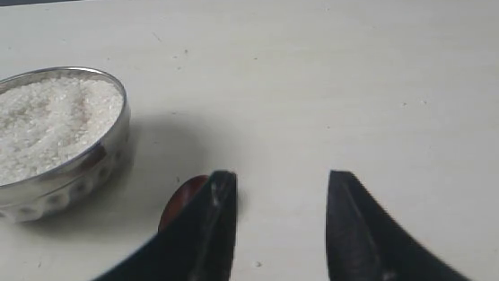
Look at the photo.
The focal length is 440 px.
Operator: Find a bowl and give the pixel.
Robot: (62, 141)
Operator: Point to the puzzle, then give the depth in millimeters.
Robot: Not in the image.
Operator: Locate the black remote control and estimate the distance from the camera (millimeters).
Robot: No black remote control in this image.
